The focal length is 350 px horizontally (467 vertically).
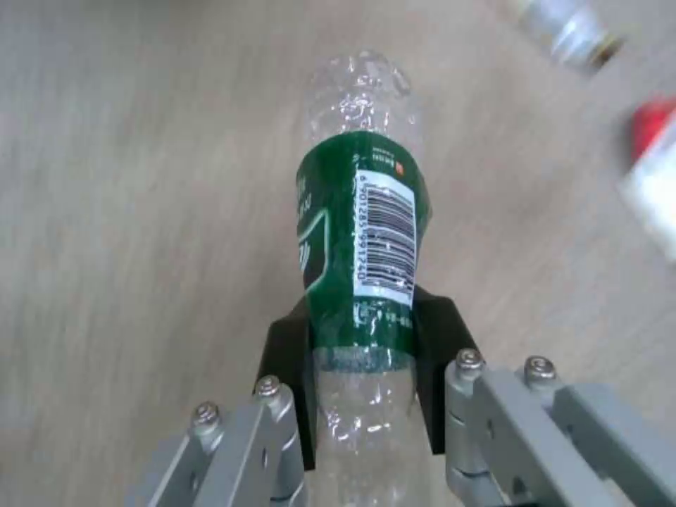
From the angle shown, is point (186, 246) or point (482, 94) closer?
point (186, 246)

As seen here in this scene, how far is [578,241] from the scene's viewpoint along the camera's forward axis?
10.43 inches

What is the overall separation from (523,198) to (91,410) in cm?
29.8

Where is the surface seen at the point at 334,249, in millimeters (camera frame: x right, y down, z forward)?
(-1, 0, 105)

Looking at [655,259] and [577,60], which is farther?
[577,60]

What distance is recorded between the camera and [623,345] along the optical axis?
0.780 feet

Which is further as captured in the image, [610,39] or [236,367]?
[610,39]

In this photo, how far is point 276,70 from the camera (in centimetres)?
27.1

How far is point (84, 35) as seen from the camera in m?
0.248

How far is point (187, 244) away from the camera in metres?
0.205

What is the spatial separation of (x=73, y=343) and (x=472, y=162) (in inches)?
10.83

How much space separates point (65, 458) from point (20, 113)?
166mm

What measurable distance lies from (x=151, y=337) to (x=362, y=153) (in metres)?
0.142

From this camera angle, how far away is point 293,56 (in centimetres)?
28.0

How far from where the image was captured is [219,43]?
10.63 inches

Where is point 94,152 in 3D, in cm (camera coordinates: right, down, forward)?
(-15.3, -4.5, 21.6)

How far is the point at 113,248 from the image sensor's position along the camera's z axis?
19.6 centimetres
